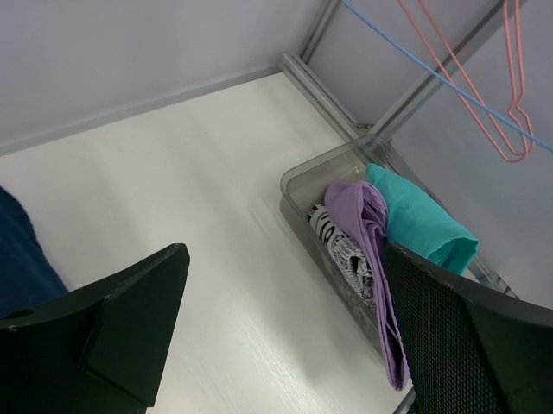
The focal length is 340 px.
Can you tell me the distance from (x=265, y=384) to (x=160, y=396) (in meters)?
0.153

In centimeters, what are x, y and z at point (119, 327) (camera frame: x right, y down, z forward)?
(-4.4, 3.3, 9.1)

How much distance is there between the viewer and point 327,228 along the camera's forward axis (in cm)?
56.5

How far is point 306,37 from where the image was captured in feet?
2.798

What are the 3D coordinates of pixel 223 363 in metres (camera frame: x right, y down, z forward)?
(-0.087, 0.236, 0.508)

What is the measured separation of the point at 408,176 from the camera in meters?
0.758

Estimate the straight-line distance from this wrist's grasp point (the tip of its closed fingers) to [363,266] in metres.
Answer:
0.337

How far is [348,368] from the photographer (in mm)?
572

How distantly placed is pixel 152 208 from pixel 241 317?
239 millimetres

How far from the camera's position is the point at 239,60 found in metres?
0.760

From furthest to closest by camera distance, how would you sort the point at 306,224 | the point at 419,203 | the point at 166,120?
the point at 166,120
the point at 306,224
the point at 419,203

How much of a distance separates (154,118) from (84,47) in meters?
0.182

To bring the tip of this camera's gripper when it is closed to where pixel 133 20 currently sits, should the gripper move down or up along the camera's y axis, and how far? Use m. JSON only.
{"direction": "up", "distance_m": 0.303}

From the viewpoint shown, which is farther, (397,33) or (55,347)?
(397,33)

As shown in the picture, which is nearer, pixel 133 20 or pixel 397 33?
pixel 133 20

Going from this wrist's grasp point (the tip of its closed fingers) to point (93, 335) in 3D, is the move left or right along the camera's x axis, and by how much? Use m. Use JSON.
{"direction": "left", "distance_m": 0.045}

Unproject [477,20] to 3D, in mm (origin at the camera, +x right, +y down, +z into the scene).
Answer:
(305, -291, 517)

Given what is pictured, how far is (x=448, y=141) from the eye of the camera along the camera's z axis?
67.3 centimetres

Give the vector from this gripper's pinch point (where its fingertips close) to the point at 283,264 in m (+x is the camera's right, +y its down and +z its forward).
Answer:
(0.004, 0.084, 0.467)

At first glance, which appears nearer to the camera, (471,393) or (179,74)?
(471,393)

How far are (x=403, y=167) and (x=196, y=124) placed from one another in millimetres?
462

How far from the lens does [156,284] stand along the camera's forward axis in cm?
11.6

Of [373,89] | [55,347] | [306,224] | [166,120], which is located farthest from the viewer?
[373,89]

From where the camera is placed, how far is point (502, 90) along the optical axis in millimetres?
567

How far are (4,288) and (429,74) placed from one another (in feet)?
2.178

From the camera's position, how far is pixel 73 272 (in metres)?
0.491

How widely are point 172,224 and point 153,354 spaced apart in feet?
1.590
